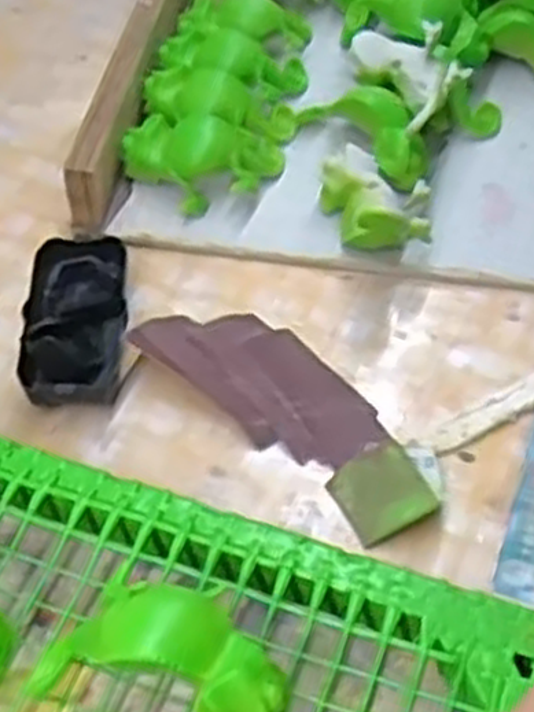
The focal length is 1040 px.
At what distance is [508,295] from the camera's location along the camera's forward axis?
610 millimetres

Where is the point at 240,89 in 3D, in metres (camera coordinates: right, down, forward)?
(-0.016, -0.172, 0.666)

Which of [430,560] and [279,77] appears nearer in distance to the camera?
[430,560]

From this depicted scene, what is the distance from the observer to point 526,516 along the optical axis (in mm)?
516

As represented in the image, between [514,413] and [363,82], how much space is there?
9.83 inches

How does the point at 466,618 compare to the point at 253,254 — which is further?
the point at 253,254

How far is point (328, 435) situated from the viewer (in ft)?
1.776

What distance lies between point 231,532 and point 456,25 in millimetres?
409

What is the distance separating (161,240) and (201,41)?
16.9 cm

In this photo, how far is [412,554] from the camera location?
50.4 centimetres

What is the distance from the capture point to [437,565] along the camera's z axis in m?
0.501

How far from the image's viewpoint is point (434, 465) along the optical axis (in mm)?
531

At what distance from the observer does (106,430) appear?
552 millimetres

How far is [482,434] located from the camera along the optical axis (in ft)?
1.787

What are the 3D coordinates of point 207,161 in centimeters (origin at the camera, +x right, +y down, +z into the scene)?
(-3.5, -11.8, 62.7)

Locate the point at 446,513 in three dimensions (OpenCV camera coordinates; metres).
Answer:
(0.090, 0.079, 0.514)

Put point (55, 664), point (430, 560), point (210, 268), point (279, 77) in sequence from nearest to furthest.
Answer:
point (55, 664), point (430, 560), point (210, 268), point (279, 77)

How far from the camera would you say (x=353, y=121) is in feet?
2.192

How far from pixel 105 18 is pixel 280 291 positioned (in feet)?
0.980

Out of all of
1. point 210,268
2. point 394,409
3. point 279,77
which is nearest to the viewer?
point 394,409

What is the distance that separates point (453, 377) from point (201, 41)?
30.9 centimetres

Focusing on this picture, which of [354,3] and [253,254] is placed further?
[354,3]

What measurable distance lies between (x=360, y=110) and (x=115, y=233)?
0.563ft
